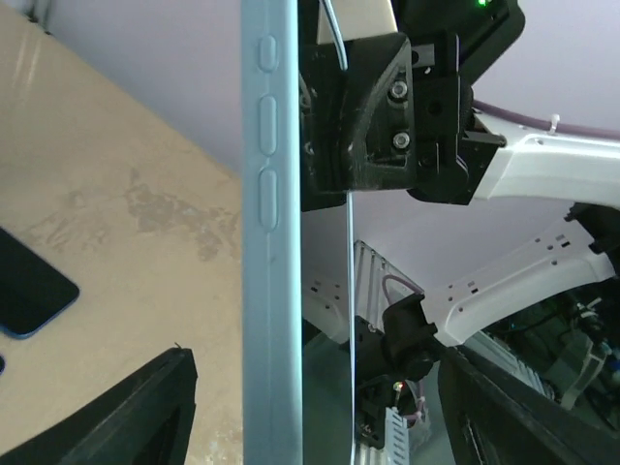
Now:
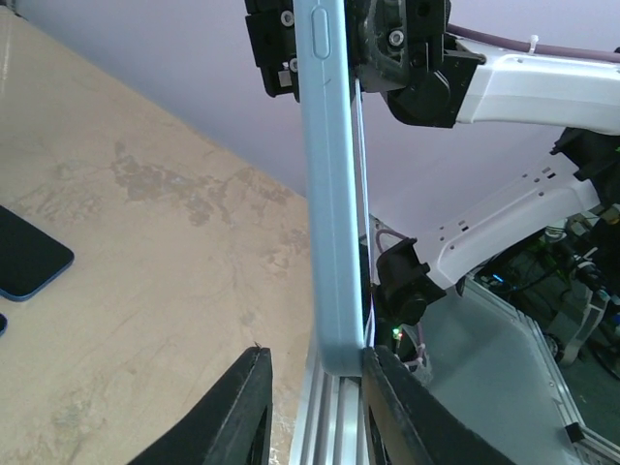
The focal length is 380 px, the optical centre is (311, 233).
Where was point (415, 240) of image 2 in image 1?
[422, 297]
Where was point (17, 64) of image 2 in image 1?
[43, 84]
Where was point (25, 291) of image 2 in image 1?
[27, 329]
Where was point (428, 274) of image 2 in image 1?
[435, 335]
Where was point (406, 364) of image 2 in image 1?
[405, 418]
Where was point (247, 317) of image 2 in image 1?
hidden
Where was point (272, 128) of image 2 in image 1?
hidden
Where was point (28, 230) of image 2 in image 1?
[36, 262]
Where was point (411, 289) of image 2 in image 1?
[417, 348]
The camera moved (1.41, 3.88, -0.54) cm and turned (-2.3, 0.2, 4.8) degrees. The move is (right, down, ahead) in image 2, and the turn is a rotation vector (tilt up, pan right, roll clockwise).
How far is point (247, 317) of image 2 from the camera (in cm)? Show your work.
In image 1: hidden, so can't triangulate
Estimated depth: about 45.8 cm
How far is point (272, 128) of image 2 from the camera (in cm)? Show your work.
In image 1: hidden, so can't triangulate
Estimated depth: about 73.2 cm
